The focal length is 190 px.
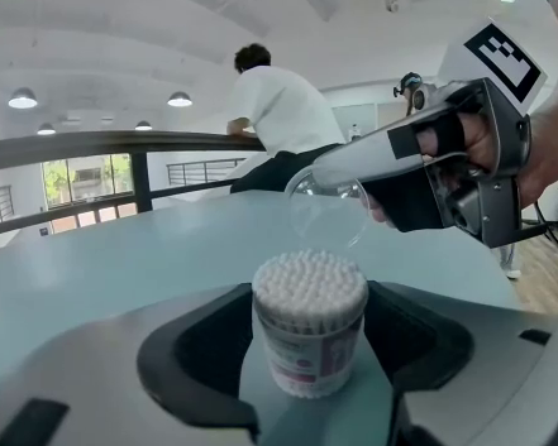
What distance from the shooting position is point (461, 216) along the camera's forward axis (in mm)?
103

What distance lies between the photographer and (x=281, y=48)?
2791 millimetres

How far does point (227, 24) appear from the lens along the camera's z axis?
2.441 metres

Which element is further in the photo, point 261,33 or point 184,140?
point 261,33

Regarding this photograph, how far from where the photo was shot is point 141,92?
162.04 inches

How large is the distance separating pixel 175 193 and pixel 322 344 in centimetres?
82.3

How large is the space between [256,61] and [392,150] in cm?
118.8

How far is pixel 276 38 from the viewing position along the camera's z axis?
2.759 metres

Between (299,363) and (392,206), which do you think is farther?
(392,206)

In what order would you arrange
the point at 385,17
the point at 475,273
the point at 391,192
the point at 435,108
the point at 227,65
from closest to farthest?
the point at 435,108
the point at 391,192
the point at 475,273
the point at 385,17
the point at 227,65

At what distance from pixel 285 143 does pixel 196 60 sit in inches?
183.96

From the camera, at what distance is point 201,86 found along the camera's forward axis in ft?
14.086

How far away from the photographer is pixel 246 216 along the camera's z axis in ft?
1.629

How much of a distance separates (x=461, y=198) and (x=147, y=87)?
651.9 cm

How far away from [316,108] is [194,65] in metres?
4.805

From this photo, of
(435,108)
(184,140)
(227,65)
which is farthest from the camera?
(227,65)

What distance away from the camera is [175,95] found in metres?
3.249

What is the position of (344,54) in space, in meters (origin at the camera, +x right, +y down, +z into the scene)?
(1.013, -2.739, 2.260)

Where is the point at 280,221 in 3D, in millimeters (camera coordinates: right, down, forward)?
(3, -3, 446)

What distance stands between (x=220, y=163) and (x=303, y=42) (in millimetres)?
3572

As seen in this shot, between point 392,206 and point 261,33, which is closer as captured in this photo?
point 392,206

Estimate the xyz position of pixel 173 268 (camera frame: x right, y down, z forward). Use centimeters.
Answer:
(-15.1, 6.9, 26.8)

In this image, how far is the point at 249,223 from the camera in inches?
17.67
